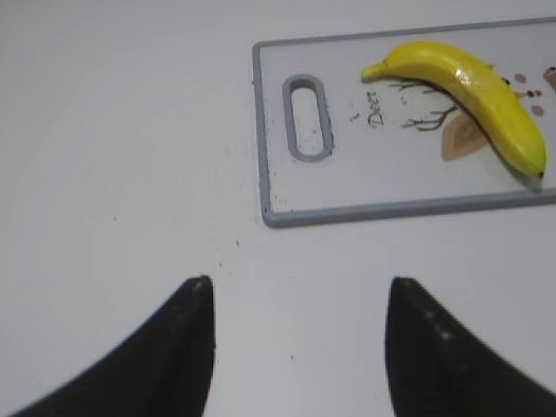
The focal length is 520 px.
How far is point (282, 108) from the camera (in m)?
0.493
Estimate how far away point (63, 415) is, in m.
0.066
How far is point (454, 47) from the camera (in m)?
0.527
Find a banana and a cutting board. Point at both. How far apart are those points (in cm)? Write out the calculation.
Banana: pixel (444, 66), depth ≈ 46.9 cm
Cutting board: pixel (350, 151), depth ≈ 45.4 cm
Difference across the image ≈ 11.6 cm
Depth difference = 46.9 - 45.4 = 1.5 cm
Distance = sqrt(difference across the image^2 + depth difference^2) = sqrt(11.6^2 + 1.5^2) = 11.7 cm
